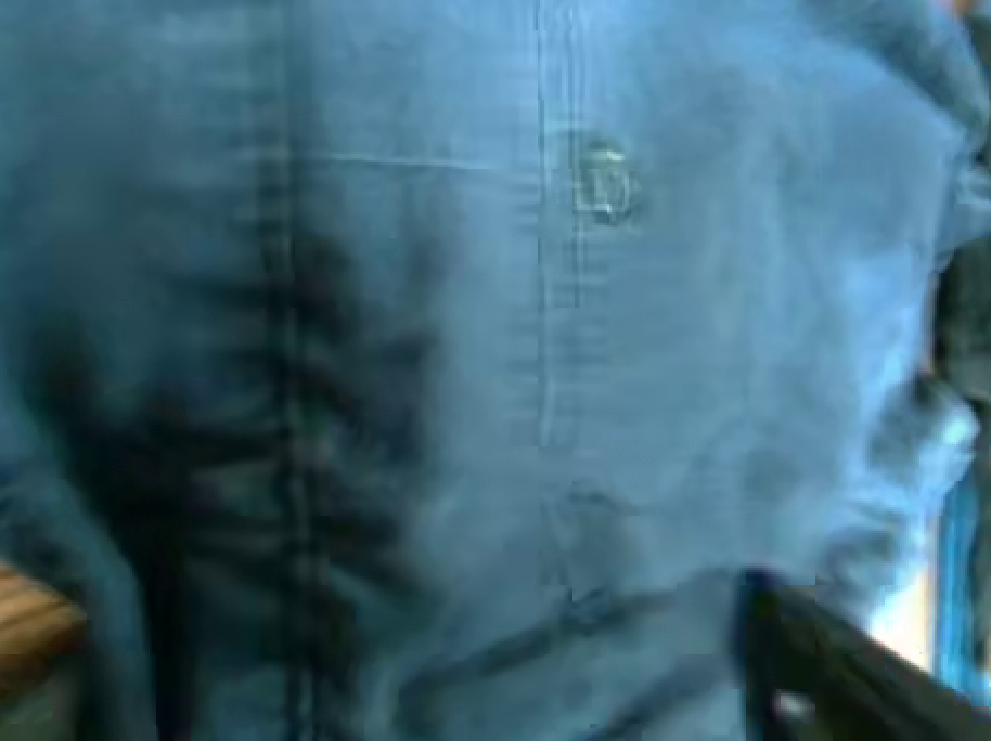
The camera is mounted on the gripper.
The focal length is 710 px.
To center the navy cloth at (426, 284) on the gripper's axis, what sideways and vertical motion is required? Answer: Left: 6 mm, up: 32 mm.
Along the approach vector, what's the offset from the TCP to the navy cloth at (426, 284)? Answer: 35 mm.
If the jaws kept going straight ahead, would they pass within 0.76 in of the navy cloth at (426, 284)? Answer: No.
